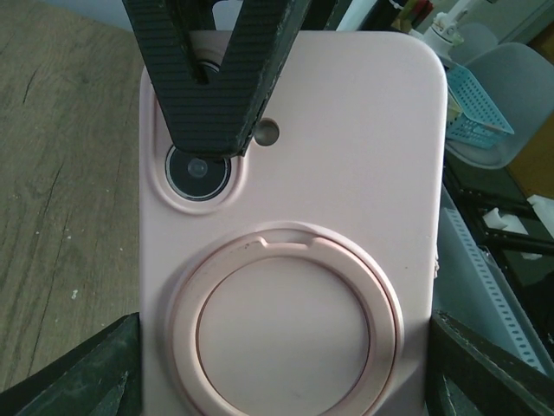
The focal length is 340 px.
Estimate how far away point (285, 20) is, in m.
0.069
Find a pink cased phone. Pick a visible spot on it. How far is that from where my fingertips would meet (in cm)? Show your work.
Where the fingertips would meet: at (282, 334), depth ≈ 9.5 cm
Pink cased phone: at (287, 255), depth ≈ 8.2 cm
Forward = object depth − fingertip depth = 8.2 − 9.5 = -1.3 cm
Right of the fingertips ≈ 0.1 cm
Down from the fingertips ≈ -2.4 cm
Distance = √(forward² + right² + down²) = √((-1.3)² + 0.1² + (-2.4)²) = 2.7 cm
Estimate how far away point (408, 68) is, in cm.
7.9
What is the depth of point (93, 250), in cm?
34.1
